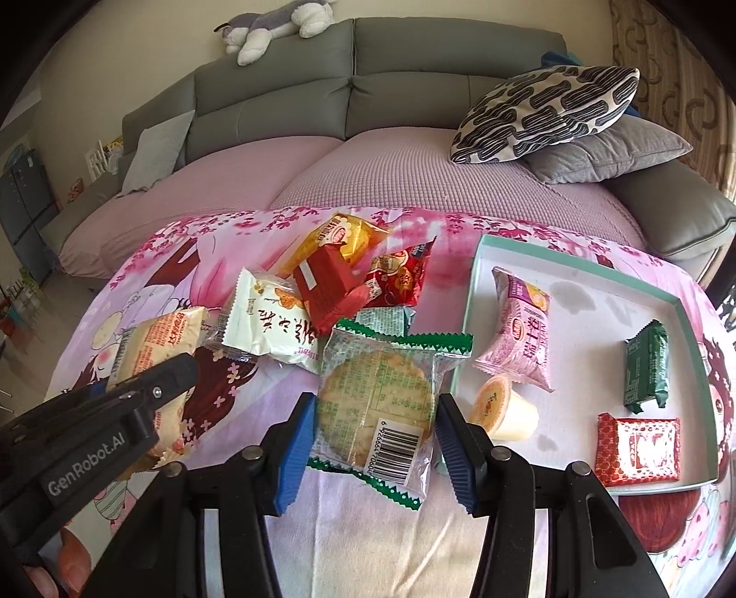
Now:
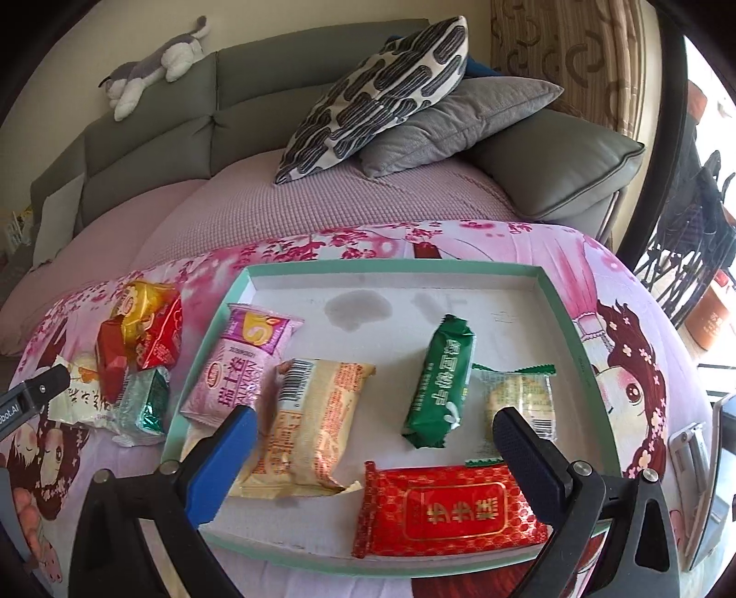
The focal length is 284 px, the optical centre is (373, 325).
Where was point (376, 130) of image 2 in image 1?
[553, 142]
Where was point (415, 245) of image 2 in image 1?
[597, 256]
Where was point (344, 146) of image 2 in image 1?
[523, 147]
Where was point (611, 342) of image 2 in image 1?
[709, 367]
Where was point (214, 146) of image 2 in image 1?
[351, 109]
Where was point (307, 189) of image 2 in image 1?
[488, 176]
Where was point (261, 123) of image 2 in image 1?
[406, 98]
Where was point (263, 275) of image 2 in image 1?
[498, 247]
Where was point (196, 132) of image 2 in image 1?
[333, 91]
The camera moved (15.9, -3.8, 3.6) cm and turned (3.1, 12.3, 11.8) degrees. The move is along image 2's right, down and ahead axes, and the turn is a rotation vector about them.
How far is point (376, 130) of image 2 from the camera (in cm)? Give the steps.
Same point in image 1: (553, 142)
Lens distortion: too large to triangulate
Estimated depth ≈ 37.8 cm
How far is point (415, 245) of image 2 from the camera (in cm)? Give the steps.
Same point in image 1: (597, 256)
Lens distortion: too large to triangulate
Estimated depth ≈ 30.2 cm
